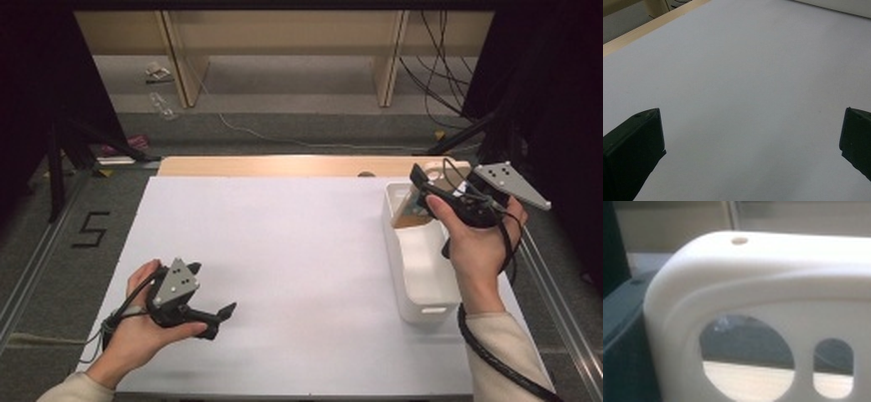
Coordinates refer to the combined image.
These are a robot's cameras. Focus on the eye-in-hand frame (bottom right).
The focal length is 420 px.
which one closer to camera, the spot at x=839, y=204 or the spot at x=706, y=275?
the spot at x=706, y=275
Depth to the spot at x=710, y=255, please.
7.5 cm
Quick one: how much further out is the spot at x=659, y=240 than the spot at x=646, y=395?
200.6 cm
What is the distance between the spot at x=839, y=204 and the spot at x=659, y=240, measured point to point?
91.1 cm
